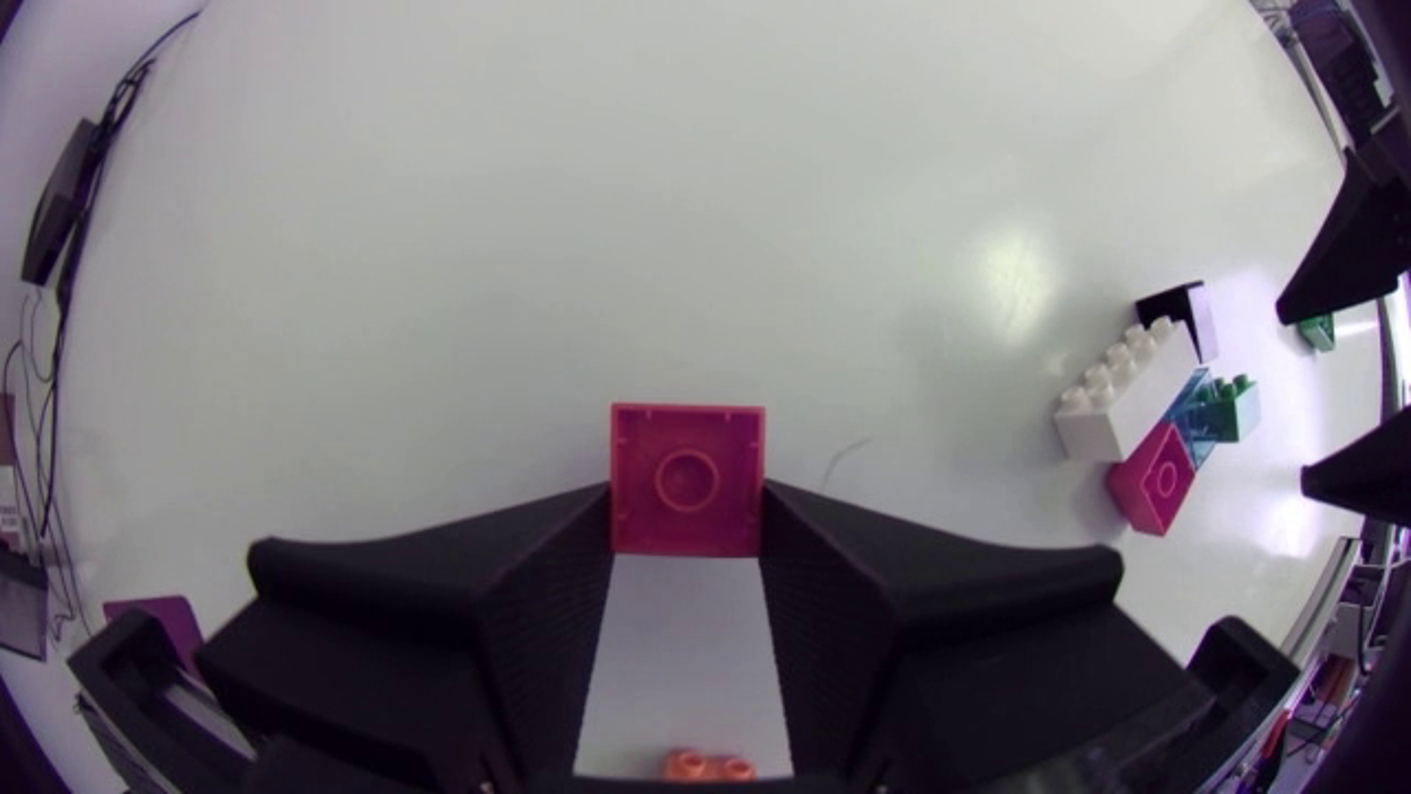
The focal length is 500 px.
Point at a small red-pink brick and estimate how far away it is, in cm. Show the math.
Position in the image: (688, 462)
Edges: (611, 479), (761, 482)
Apparent size = sqrt((761 - 611)^2 + (482 - 479)^2) = 150 px
Real size: about 3.0 cm
Distance = focal length * real size / apparent size = 500 * 3.0 / 150 = 10.0 cm
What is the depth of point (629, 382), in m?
0.152
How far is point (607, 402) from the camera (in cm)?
15.2
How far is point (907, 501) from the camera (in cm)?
14.2
